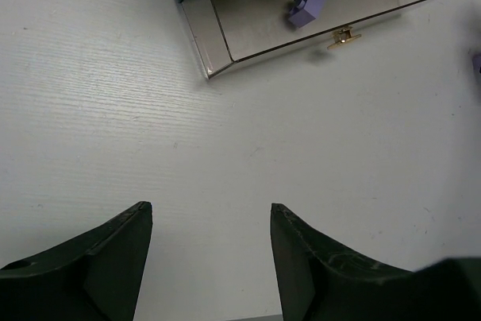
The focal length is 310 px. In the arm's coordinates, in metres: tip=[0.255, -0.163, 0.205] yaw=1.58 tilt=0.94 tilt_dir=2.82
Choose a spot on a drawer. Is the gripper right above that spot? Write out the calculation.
Drawer: at (240, 25)
Going straight down, the gripper lands at: (141, 187)
Gap right in the picture ≈ 0.109 m
Gap up in the picture ≈ 0.185 m
Picture right, in the arm's axes = (cos(yaw), sin(yaw)) = (cos(1.58), sin(1.58)) = (-0.009, 1.000)
Picture up, in the arm's axes = (-sin(yaw), cos(yaw)) = (-1.000, -0.009)
Move = gap right × picture right + gap up × picture up = 0.109 × (-0.009, 1.000) + 0.185 × (-1.000, -0.009) = (-0.186, 0.107) m
New position = tip + move = (0.255, -0.163) + (-0.186, 0.107) = (0.069, -0.056) m
Distance to move = √((-0.186)² + 0.107²) = 0.215 m
Lined up (within 0.02 m)? 0.215 ≥ 0.02, so no
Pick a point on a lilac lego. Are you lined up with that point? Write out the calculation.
Lilac lego: at (309, 2)
Going straight down, the gripper lands at: (141, 187)
Gap right in the picture ≈ 0.173 m
Gap up in the picture ≈ 0.204 m
Picture right, in the arm's axes = (cos(yaw), sin(yaw)) = (cos(1.58), sin(1.58)) = (-0.009, 1.000)
Picture up, in the arm's axes = (-sin(yaw), cos(yaw)) = (-1.000, -0.009)
Move = gap right × picture right + gap up × picture up = 0.173 × (-0.009, 1.000) + 0.204 × (-1.000, -0.009) = (-0.206, 0.171) m
New position = tip + move = (0.255, -0.163) + (-0.206, 0.171) = (0.049, 0.008) m
Distance to move = √((-0.206)² + 0.171²) = 0.268 m
Lined up (within 0.02 m)? 0.268 ≥ 0.02, so no
